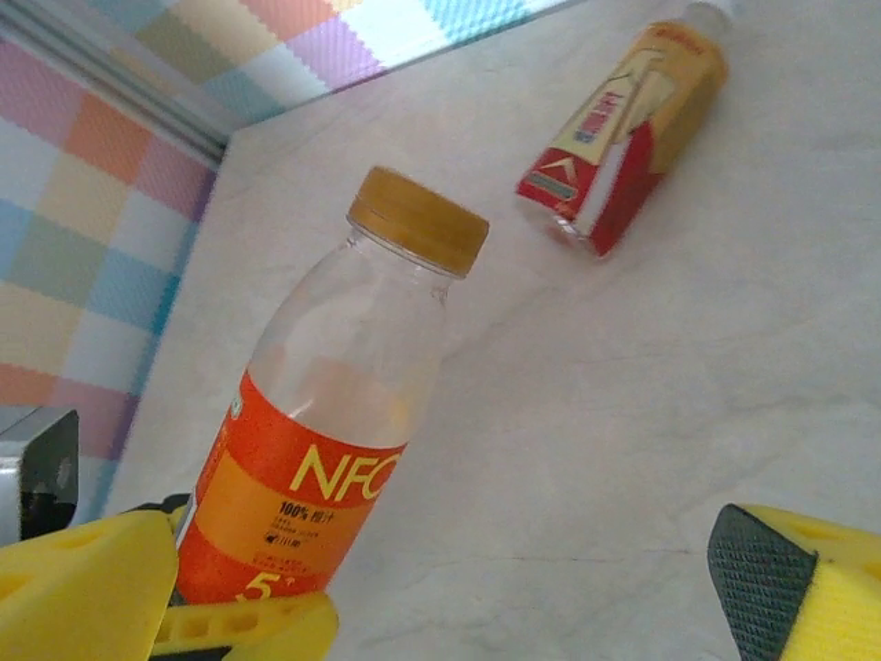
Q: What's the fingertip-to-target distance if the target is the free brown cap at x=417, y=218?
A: 8.7 cm
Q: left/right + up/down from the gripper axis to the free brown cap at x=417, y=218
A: 0.6 cm left / 3.5 cm up
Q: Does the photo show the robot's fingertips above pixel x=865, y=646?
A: yes
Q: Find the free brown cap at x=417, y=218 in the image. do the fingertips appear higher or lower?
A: lower
